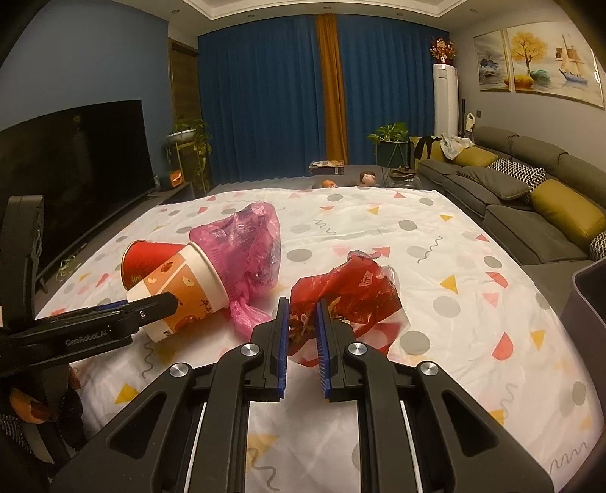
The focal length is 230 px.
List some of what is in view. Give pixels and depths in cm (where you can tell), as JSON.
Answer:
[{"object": "dark container", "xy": [589, 300]}, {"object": "crumpled red bag", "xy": [349, 300], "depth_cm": 12.3}]

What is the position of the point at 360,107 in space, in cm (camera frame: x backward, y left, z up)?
(-263.8, -76.9, 186.3)

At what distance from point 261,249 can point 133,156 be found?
1893 mm

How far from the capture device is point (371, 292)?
123 millimetres

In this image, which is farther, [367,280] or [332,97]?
[332,97]

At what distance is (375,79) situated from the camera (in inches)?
94.89

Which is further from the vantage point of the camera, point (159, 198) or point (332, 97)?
point (332, 97)

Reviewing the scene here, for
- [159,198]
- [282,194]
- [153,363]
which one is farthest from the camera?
[159,198]

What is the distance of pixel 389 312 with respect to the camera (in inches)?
4.83

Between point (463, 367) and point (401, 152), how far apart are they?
48.05 inches

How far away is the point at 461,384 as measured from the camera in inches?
5.03

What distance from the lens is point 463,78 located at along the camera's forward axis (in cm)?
197.7

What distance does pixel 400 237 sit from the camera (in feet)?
1.060

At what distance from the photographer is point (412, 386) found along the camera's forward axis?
0.061 meters

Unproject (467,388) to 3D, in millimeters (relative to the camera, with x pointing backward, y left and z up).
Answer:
(-123, -128, -109)

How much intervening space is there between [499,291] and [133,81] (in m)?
2.590

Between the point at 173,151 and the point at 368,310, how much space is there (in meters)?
2.394

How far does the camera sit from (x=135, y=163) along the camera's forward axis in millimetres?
1424
